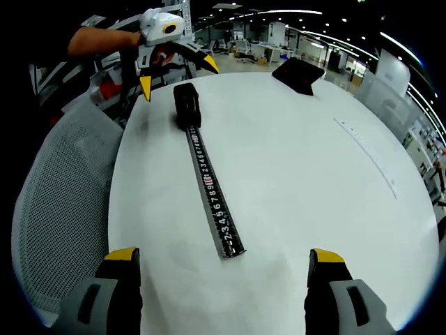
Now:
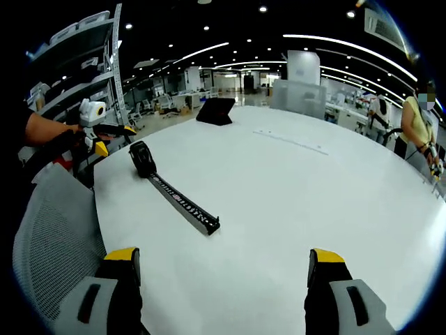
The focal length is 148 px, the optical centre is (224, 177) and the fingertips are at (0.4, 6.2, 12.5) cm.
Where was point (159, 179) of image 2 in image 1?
[198, 140]
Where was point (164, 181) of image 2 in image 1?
[202, 146]
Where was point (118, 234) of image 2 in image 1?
[136, 197]
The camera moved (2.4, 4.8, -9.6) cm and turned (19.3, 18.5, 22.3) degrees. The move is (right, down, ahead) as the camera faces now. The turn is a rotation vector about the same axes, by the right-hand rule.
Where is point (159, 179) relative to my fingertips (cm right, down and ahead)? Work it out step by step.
Same point in image 1: (198, 140)
Lens distortion: small
With the camera's turn undone = (198, 140) rotated by (-19.3, -18.5, -22.3) degrees = (141, 213)
Disparity in y = 213 − 179 = 34 px
Pixels from centre = 213 − 177 = 36 px
Depth = (focal length × move down − pixels from centre × move ahead) / disparity = (148 × 4.8 − 36 × (-9.6)) / 34 = (710.4 − (-345.6)) / 34 = 1056 / 34 = 31.1 cm
Right of the camera ≈ -14.8 cm
Down from the camera ≈ 0.5 cm
Offset = (right, down, depth) − fingertips = (-14.8, 0.5, 31.1) − (0.4, 6.2, 12.5) = (-15.2, -5.7, 18.6) cm
Between the fingers? no
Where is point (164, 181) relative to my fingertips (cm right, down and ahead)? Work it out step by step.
Same point in image 1: (202, 146)
Lens distortion: small
With the camera's turn undone = (202, 146) rotated by (-19.3, -18.5, -22.3) degrees = (148, 217)
Disparity in y = 217 − 181 = 36 px
Pixels from centre = 217 − 177 = 40 px
Depth = (focal length × move down − pixels from centre × move ahead) / disparity = (148 × 4.8 − 40 × (-9.6)) / 36 = (710.4 − (-384)) / 36 = 1094.4 / 36 = 30.4 cm
Right of the camera ≈ -13.2 cm
Down from the camera ≈ 0.9 cm
Offset = (right, down, depth) − fingertips = (-13.2, 0.9, 30.4) − (0.4, 6.2, 12.5) = (-13.6, -5.3, 17.9) cm
Between the fingers? no
